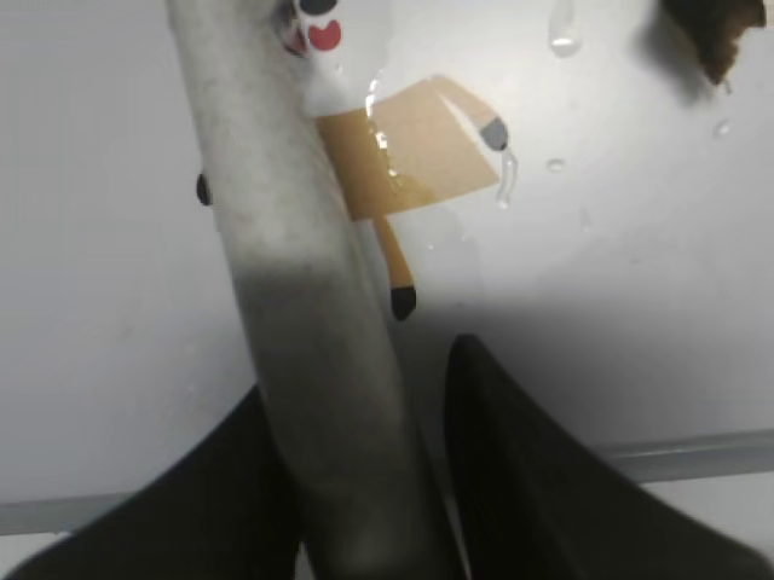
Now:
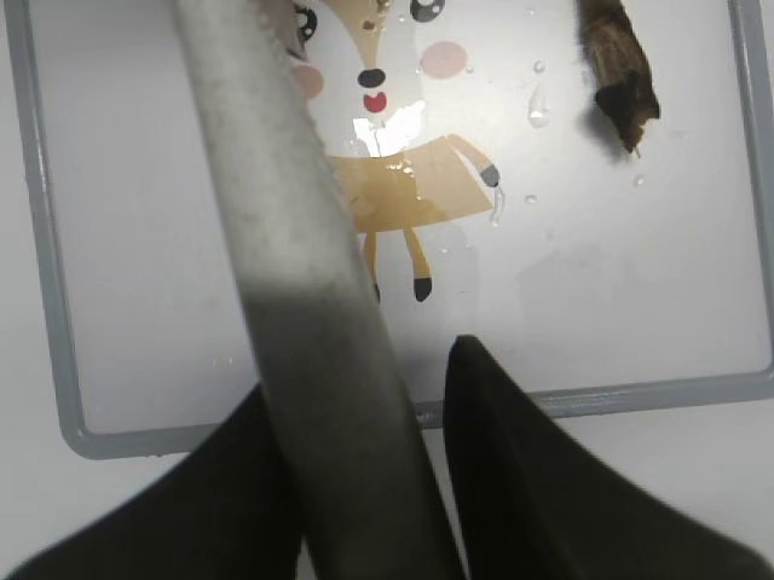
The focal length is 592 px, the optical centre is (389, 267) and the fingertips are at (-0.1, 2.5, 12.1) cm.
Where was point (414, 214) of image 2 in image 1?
[386, 196]
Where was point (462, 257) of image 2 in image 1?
[457, 255]
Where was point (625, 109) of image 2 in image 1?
[709, 12]
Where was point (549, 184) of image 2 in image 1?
[584, 141]
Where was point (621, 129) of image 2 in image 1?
[701, 48]
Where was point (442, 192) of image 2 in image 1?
[425, 162]
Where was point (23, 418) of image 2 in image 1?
out of view
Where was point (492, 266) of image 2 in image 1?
[502, 266]
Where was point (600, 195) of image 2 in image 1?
[665, 155]
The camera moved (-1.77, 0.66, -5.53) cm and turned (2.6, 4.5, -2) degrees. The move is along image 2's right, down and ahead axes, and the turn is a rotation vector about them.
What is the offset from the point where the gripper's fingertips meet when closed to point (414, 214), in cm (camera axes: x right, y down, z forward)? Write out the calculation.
Match in image 1: (386, 196)
Lens distortion: small
With the camera's turn undone = (386, 196) rotated by (-2.6, -4.5, 2) degrees = (342, 222)
Shift in x = 342 - 414 = -72 px
Pixels from centre = 342 - 389 = -47 px
Depth = (focal length * move right - pixels from centre * move ahead) / shift = (592 * (-1.77) - (-47) * (-5.53)) / (-72) = (-1047.84 - 259.91) / (-72) = -1307.75 / (-72) = 18.2 cm
Right of the camera = (x - centre x) * depth / focal length = (414 - 389) * 18.2 / 592 = 0.8 cm
Down from the camera = (y - centre y) * depth / focal length = (214 - 267) * 18.2 / 592 = -1.6 cm
From the fingertips = (right, down, depth) - fingertips = (0.8, -1.6, 18.2) - (-0.1, 2.5, 12.1) = (0.9, -4.1, 6.1) cm
Would the fingertips close on that exact spot? no
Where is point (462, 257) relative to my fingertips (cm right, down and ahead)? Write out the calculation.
Match in image 1: (457, 255)
Lens distortion: small
With the camera's turn undone = (457, 255) rotated by (-2.6, -4.5, 2) degrees = (410, 283)
Shift in x = 410 - 462 = -52 px
Pixels from centre = 410 - 389 = 21 px
Depth = (focal length * move right - pixels from centre * move ahead) / shift = (592 * (-1.77) - 21 * (-5.53)) / (-52) = (-1047.84 - (-116.13)) / (-52) = -931.71 / (-52) = 17.9 cm
Right of the camera = (x - centre x) * depth / focal length = (462 - 389) * 17.9 / 592 = 2.2 cm
Down from the camera = (y - centre y) * depth / focal length = (257 - 267) * 17.9 / 592 = -0.3 cm
From the fingertips = (right, down, depth) - fingertips = (2.2, -0.3, 17.9) - (-0.1, 2.5, 12.1) = (2.3, -2.8, 5.8) cm
Would the fingertips close on that exact spot? no
